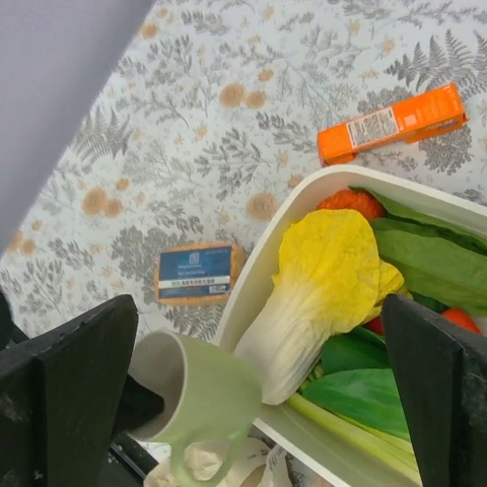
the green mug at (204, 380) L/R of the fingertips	left
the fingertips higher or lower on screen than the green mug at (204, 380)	higher
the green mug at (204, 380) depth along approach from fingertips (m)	0.05
